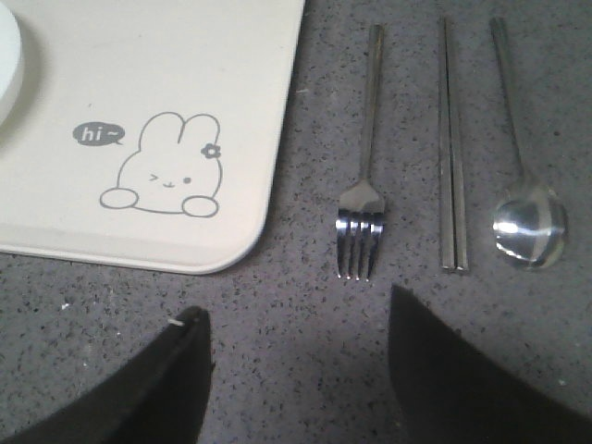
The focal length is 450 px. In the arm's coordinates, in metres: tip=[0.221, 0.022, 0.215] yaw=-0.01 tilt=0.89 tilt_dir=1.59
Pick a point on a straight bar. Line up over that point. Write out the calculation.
Straight bar: pixel (457, 176)
Going straight down, the gripper lands at: (312, 399)
Offset right in the picture ~ 0.085 m
Offset up in the picture ~ 0.114 m
Picture right, in the arm's axes = (cos(yaw), sin(yaw)) = (cos(-0.01), sin(-0.01)) = (1.000, -0.010)
Picture up, in the arm's axes = (-sin(yaw), cos(yaw)) = (0.010, 1.000)
Move = offset right * picture right + offset up * picture up = 0.085 * (1.000, -0.010) + 0.114 * (0.010, 1.000) = (0.086, 0.113) m
New position = tip + move = (0.221, 0.022) + (0.086, 0.113) = (0.307, 0.135) m
Length of the move = sqrt(0.086**2 + 0.113**2) = 0.142 m
Already lined up (within 0.02 m)? 0.142 >= 0.02, so no
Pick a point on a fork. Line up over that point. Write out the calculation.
Fork: pixel (362, 222)
Going straight down, the gripper lands at: (312, 399)
Offset right in the picture ~ 0.029 m
Offset up in the picture ~ 0.083 m
Picture right, in the arm's axes = (cos(yaw), sin(yaw)) = (cos(-0.01), sin(-0.01)) = (1.000, -0.010)
Picture up, in the arm's axes = (-sin(yaw), cos(yaw)) = (0.010, 1.000)
Move = offset right * picture right + offset up * picture up = 0.029 * (1.000, -0.010) + 0.083 * (0.010, 1.000) = (0.030, 0.083) m
New position = tip + move = (0.221, 0.022) + (0.030, 0.083) = (0.251, 0.105) m
Length of the move = sqrt(0.030**2 + 0.083**2) = 0.088 m
Already lined up (within 0.02 m)? 0.088 >= 0.02, so no
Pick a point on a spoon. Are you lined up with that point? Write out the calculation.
Spoon: pixel (528, 228)
Going straight down, the gripper lands at: (312, 399)
Offset right in the picture ~ 0.115 m
Offset up in the picture ~ 0.081 m
Picture right, in the arm's axes = (cos(yaw), sin(yaw)) = (cos(-0.01), sin(-0.01)) = (1.000, -0.010)
Picture up, in the arm's axes = (-sin(yaw), cos(yaw)) = (0.010, 1.000)
Move = offset right * picture right + offset up * picture up = 0.115 * (1.000, -0.010) + 0.081 * (0.010, 1.000) = (0.116, 0.080) m
New position = tip + move = (0.221, 0.022) + (0.116, 0.080) = (0.337, 0.102) m
Length of the move = sqrt(0.116**2 + 0.080**2) = 0.141 m
Lined up (within 0.02 m)? 0.141 >= 0.02, so no
